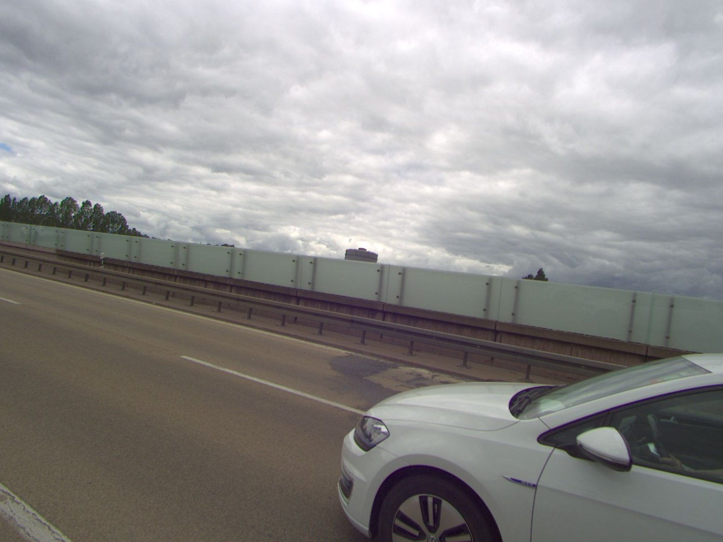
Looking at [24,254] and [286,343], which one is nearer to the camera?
[286,343]

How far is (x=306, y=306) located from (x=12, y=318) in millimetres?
6987

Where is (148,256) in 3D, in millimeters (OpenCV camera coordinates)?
(-8421, -538, 17771)

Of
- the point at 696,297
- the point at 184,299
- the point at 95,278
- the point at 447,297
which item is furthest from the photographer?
the point at 95,278

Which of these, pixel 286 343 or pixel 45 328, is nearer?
pixel 45 328

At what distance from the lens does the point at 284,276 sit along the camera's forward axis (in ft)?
45.8

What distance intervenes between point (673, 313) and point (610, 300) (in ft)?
3.58

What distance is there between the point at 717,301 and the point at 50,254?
84.4 ft

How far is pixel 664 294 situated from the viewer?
8.68 meters

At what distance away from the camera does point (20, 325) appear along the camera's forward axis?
26.0 feet

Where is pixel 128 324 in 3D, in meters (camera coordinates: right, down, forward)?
(-5.04, 1.12, 9.65)

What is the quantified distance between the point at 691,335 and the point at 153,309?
1313cm

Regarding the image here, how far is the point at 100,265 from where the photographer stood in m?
16.9

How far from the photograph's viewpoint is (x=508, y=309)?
10.3 metres

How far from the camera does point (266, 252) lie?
14368 millimetres

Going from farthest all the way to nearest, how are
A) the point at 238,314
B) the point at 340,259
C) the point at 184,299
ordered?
the point at 184,299, the point at 238,314, the point at 340,259

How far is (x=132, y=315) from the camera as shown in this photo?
37.0ft

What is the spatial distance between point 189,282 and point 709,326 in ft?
49.6

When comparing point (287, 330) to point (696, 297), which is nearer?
point (696, 297)

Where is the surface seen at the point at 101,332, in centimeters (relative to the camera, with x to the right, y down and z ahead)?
(-487, 110, 837)

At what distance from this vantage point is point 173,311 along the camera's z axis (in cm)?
1322

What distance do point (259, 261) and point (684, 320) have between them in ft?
37.2

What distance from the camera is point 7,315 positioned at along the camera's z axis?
880 cm
